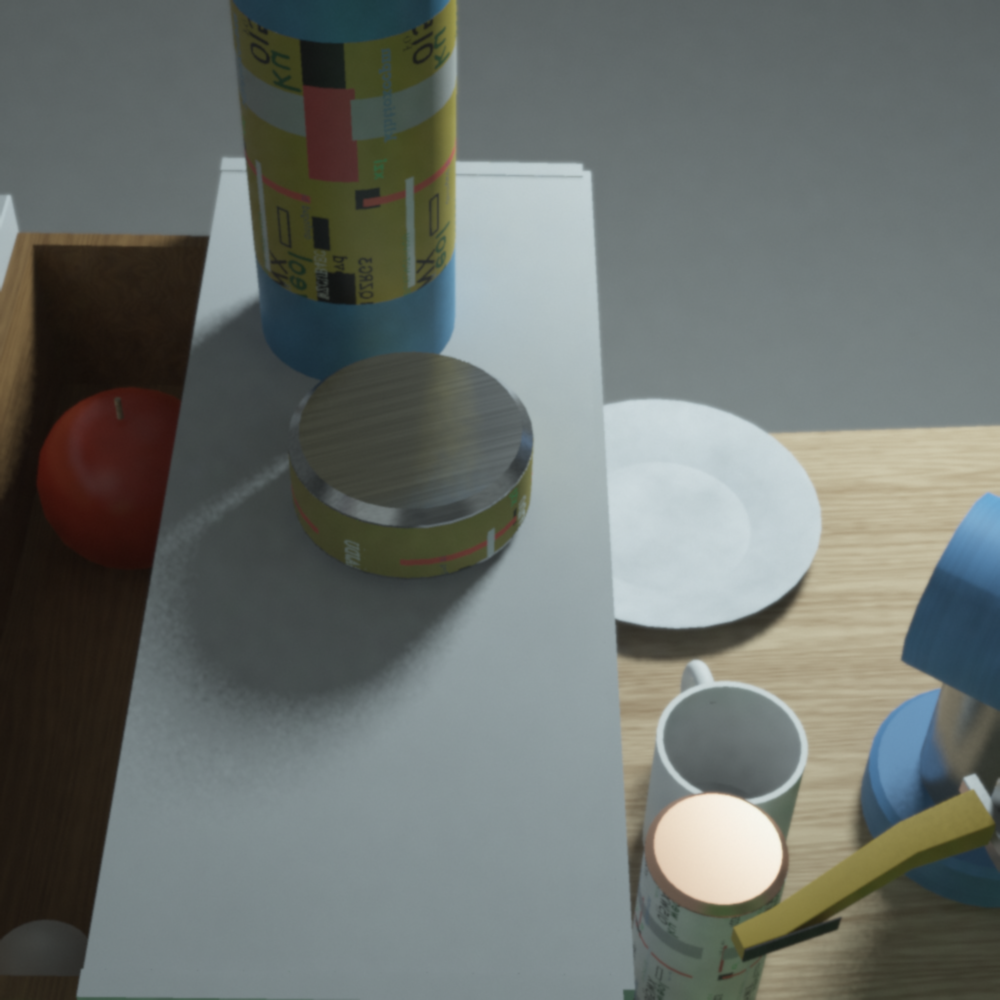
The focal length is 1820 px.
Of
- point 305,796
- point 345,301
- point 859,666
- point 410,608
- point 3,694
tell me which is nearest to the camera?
point 305,796

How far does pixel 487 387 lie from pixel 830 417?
1511 millimetres

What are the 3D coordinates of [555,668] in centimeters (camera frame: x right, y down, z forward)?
(1.8, 5.6, 60.2)

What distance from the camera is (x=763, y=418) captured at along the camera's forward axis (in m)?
2.099

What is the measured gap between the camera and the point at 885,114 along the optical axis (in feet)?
8.249

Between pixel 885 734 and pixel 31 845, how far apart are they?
0.487 m

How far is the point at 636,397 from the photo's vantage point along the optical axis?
211.9 cm

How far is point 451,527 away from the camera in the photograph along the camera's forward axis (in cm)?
60.6

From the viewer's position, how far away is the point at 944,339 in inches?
86.56

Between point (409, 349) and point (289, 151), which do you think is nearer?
point (289, 151)

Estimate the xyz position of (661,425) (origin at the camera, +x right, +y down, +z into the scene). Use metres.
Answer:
(0.104, -0.048, 1.172)

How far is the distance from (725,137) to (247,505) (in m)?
1.928

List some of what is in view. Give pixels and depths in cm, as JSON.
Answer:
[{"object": "plate", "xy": [702, 514], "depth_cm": 113.3}]

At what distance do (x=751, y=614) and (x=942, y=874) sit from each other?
0.207m

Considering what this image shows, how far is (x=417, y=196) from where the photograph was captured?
63.9 centimetres

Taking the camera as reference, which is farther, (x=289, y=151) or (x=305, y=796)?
(x=289, y=151)

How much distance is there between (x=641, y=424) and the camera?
1172 millimetres

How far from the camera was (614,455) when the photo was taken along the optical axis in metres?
1.162
